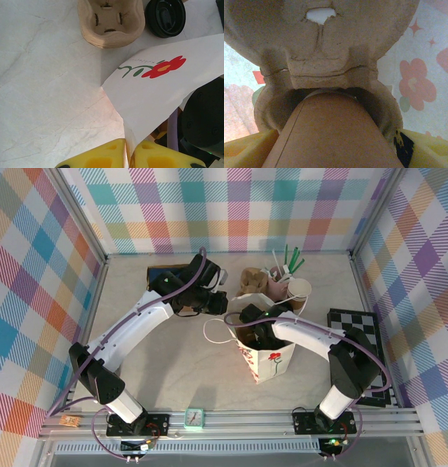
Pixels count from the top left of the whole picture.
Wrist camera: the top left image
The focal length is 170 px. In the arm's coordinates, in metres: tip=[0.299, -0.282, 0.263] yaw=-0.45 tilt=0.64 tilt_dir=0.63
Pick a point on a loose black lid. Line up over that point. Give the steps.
Loose black lid: pixel (165, 14)
Going straight down, the gripper lands at: (86, 114)
Gap right in the image ≈ 0.160 m
Gap up in the image ≈ 0.214 m
Image right, in the arm's axes = (cos(yaw), sin(yaw)) = (cos(-0.45), sin(-0.45)) = (0.900, -0.435)
Image up, in the arm's axes = (-sin(yaw), cos(yaw)) = (0.435, 0.900)
Move = gap right × image right + gap up × image up = 0.160 × (0.900, -0.435) + 0.214 × (0.435, 0.900) = (0.237, 0.123) m
New position = tip + move = (0.299, -0.282) + (0.237, 0.123) = (0.536, -0.159) m
Distance to move = √(0.237² + 0.123²) = 0.267 m
Already lined up (within 0.02 m)? 0.267 ≥ 0.02, so no
